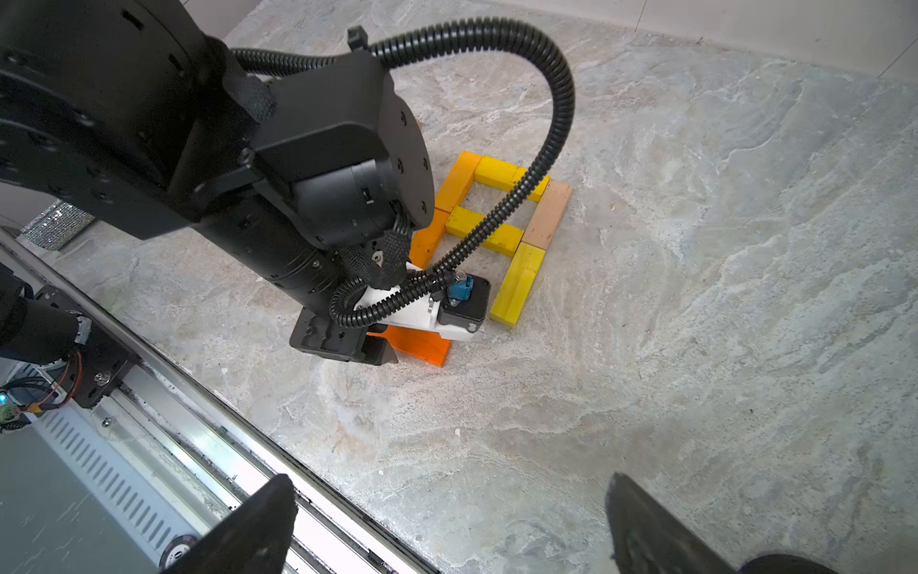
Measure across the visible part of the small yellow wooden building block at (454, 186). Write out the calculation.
True size ≈ 8.7 cm
Endpoints: (442, 210), (473, 153)
Apparent size = √((473 - 442)² + (210 - 153)²) = 65 px
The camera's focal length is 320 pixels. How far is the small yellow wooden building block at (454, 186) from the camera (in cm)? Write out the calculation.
Depth = focal length × true size / apparent size = 320 × 8.7 / 65 = 42.8 cm
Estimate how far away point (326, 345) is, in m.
0.236
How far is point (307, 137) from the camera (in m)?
0.131
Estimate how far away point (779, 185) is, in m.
0.370
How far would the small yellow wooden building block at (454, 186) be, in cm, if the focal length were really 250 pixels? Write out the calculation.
Depth = focal length × true size / apparent size = 250 × 8.7 / 65 = 33.5 cm
